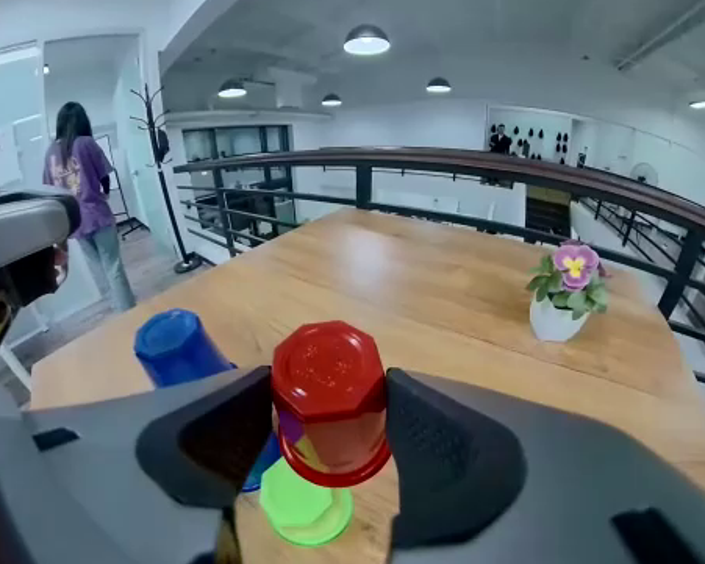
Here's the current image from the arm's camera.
What is the depth value of pixel x=247, y=297? Report lengths in meters. Digits only. 0.411
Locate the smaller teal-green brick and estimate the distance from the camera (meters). Smaller teal-green brick not visible.
What's the distance from my viewpoint to pixel x=296, y=313? Report lengths in meters. Digits only. 0.380
Point to the upturned red cup, then give the depth in meters. x=330, y=394, 0.087m
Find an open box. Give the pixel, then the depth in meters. Not found.
What's the range from the camera to the upturned blue cup? Report lengths in meters. Digits only. 0.119
